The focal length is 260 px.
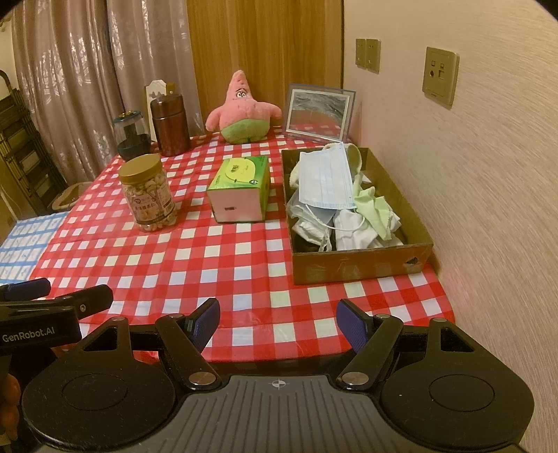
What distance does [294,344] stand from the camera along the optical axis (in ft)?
1.033

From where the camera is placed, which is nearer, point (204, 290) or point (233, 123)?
point (204, 290)

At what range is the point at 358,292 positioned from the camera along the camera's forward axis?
1.210 feet

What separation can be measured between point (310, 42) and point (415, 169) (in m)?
0.601

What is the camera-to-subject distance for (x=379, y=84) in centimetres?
52.1

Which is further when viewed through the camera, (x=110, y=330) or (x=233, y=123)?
(x=233, y=123)

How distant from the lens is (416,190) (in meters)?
0.445

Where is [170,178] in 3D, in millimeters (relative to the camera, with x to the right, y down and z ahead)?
(-303, -173, 674)

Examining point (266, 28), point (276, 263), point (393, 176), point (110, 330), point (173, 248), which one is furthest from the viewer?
point (266, 28)

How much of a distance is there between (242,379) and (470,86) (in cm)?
40.1

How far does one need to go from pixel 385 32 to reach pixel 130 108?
176.3 centimetres

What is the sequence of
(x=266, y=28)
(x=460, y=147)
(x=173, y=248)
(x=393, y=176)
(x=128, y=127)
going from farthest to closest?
1. (x=128, y=127)
2. (x=266, y=28)
3. (x=393, y=176)
4. (x=173, y=248)
5. (x=460, y=147)

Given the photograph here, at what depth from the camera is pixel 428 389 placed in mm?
51

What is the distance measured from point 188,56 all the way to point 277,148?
1.243m

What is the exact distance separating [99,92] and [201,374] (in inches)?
83.65

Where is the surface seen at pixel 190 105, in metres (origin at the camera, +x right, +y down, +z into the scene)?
(-0.617, -0.939, 1.580)

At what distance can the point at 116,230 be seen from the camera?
0.519 meters

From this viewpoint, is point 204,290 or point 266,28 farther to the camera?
point 266,28

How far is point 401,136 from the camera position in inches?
18.51

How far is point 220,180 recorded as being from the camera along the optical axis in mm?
465

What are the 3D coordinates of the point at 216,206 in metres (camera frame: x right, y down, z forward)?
(-0.116, -0.063, 0.477)

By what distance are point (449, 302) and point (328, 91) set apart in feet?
2.115

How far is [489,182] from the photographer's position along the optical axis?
245 mm
